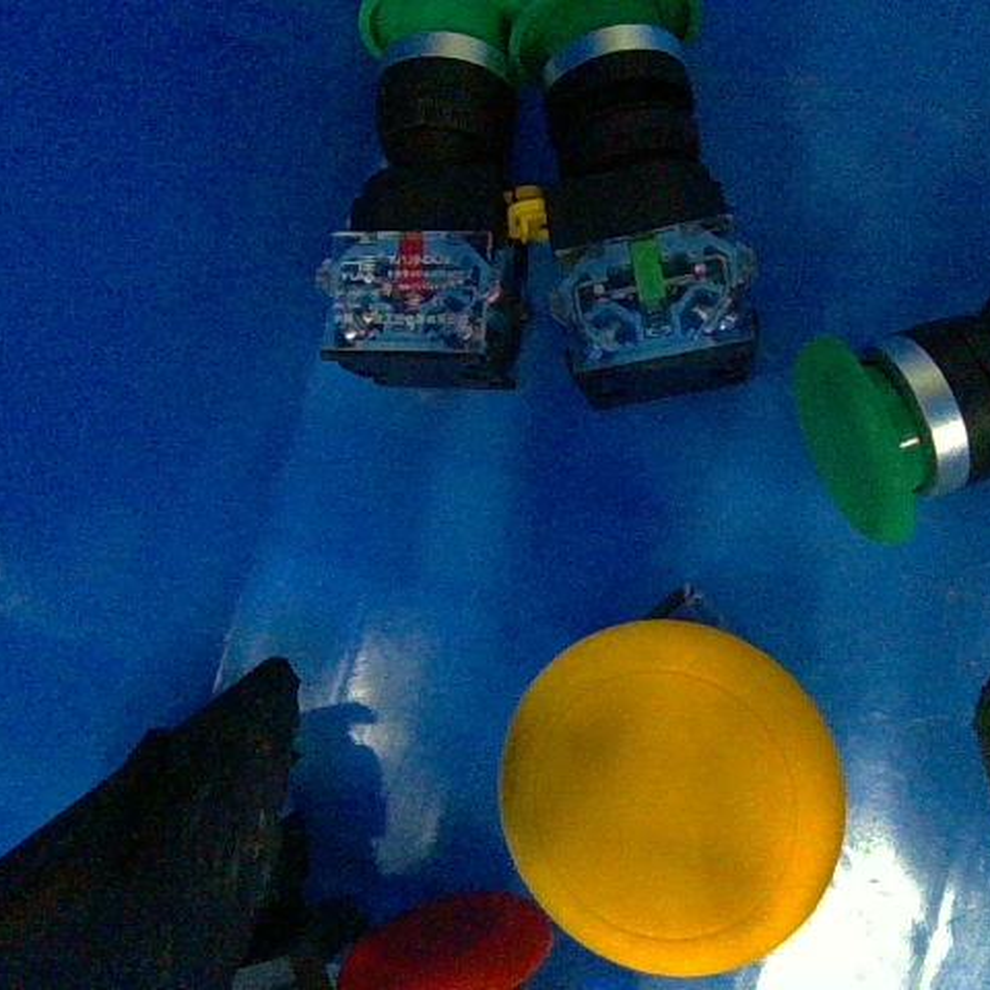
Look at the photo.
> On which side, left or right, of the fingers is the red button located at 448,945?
Looks like left.
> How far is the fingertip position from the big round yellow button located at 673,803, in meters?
Around 0.018 m, I'd say.
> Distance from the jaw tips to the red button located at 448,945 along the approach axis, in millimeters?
Approximately 6 mm.
